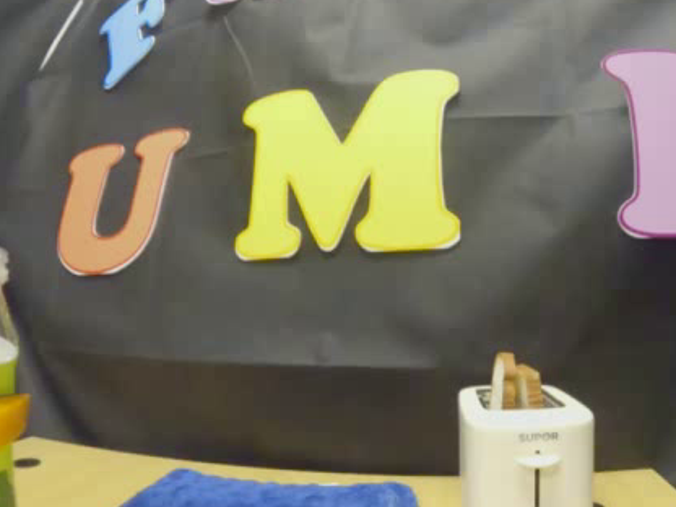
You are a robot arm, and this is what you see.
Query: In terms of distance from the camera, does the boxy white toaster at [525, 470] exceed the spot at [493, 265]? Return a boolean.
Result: False
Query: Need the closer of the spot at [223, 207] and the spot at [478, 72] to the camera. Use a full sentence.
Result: The nearer to the camera, of the spot at [223, 207] and the spot at [478, 72], is the spot at [478, 72].
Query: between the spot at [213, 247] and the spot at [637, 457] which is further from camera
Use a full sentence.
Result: Of the pair the spot at [213, 247] and the spot at [637, 457], the one farther out is the spot at [213, 247].
